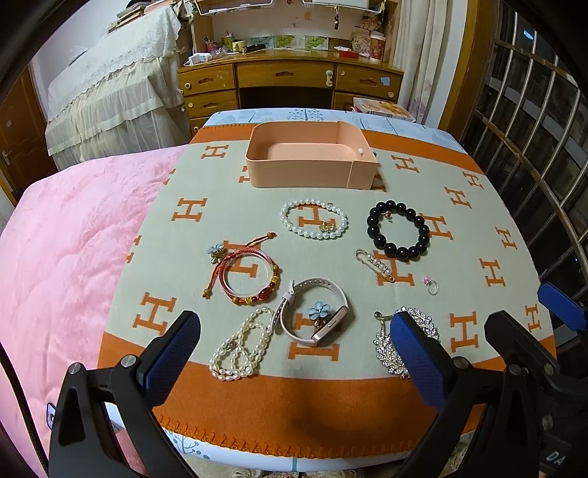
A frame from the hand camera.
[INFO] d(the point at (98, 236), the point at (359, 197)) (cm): 62.2
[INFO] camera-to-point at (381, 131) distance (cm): 43.0
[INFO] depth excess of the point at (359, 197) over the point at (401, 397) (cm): 13.9
